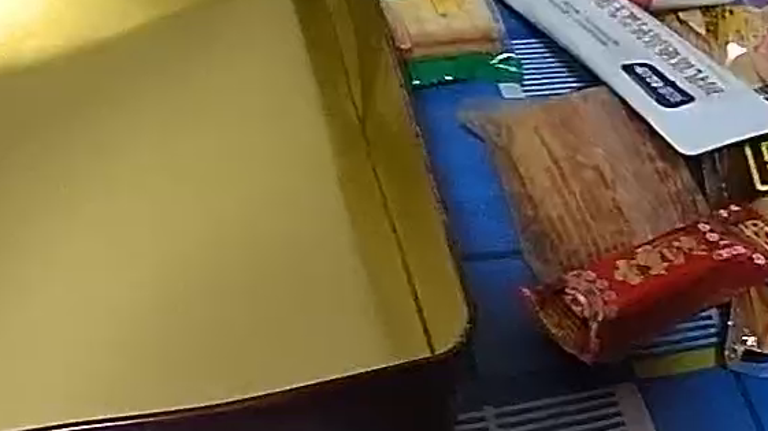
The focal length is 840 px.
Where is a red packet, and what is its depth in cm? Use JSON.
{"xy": [603, 308], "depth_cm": 21.7}
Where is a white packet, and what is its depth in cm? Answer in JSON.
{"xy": [679, 92], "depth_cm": 25.8}
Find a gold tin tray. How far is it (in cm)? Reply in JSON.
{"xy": [71, 141], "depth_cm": 28.8}
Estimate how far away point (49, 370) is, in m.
0.23
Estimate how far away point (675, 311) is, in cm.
22.3
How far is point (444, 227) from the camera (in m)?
0.20
